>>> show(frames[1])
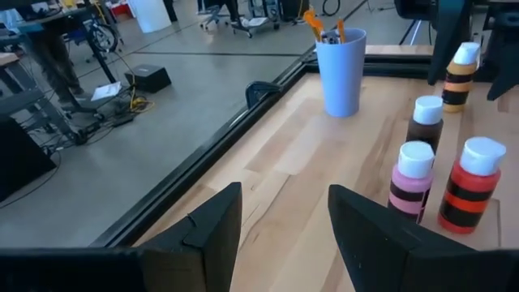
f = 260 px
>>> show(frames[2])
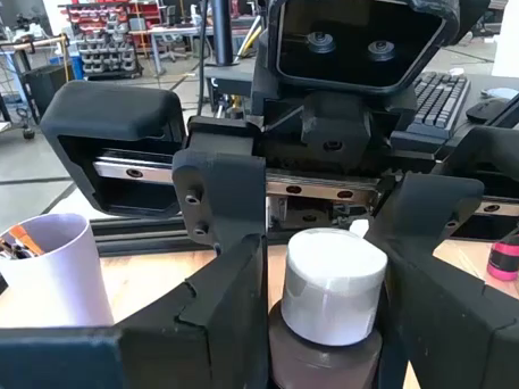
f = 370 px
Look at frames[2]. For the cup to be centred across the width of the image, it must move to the right.
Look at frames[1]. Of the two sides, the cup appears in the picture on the right.
